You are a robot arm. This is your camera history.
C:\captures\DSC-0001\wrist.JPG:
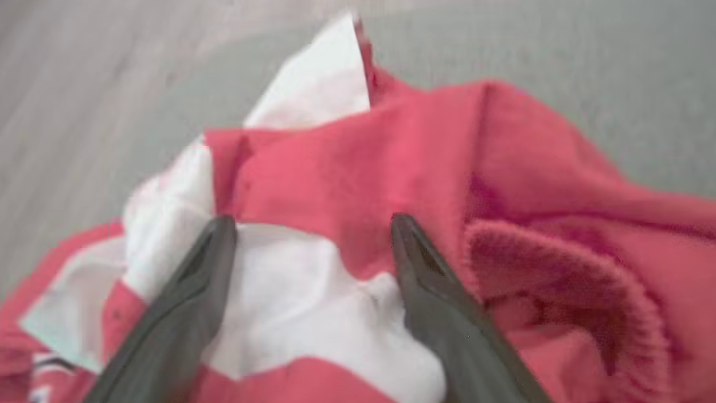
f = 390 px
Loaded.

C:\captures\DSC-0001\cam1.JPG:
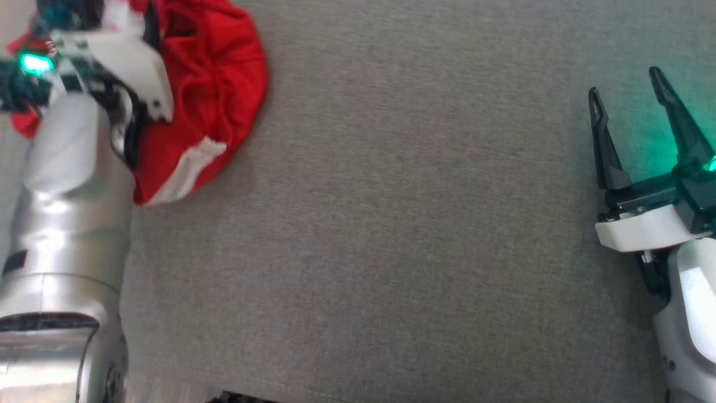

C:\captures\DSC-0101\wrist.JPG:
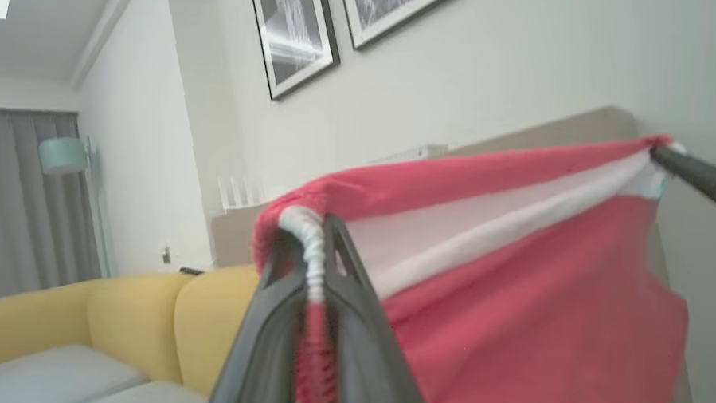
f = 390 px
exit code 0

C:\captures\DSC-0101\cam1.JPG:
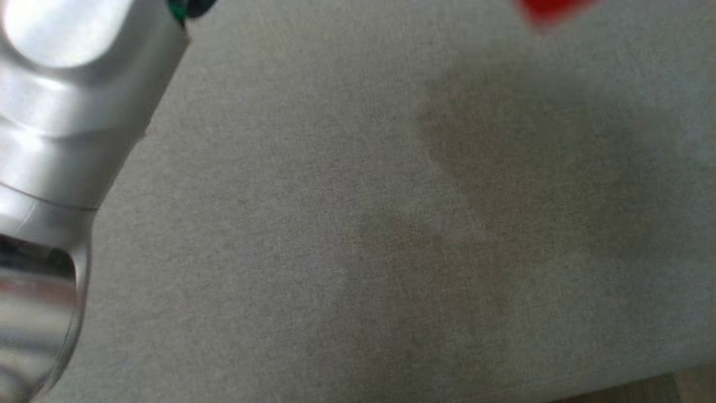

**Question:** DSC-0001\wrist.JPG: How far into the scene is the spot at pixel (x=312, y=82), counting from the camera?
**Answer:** 0.154 m

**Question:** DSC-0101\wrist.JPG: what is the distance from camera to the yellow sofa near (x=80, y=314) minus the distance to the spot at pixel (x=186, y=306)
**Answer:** 0.834 m

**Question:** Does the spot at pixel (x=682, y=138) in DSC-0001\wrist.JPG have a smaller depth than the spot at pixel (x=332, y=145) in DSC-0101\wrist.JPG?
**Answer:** Yes

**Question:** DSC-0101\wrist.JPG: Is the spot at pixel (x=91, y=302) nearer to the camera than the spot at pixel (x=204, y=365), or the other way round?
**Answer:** The spot at pixel (x=204, y=365)

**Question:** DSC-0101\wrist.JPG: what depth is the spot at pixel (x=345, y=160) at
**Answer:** 1.498 m

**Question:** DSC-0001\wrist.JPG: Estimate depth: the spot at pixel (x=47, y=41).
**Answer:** 0.980 m

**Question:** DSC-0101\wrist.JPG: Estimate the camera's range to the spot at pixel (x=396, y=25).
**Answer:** 1.326 m

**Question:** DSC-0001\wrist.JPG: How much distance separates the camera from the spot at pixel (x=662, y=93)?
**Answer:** 0.175 m

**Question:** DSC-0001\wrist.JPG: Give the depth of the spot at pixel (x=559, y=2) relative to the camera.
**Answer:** 0.224 m

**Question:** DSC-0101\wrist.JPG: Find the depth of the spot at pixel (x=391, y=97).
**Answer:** 1.396 m

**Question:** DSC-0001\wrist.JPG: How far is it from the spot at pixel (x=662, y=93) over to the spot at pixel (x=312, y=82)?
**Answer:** 0.148 m

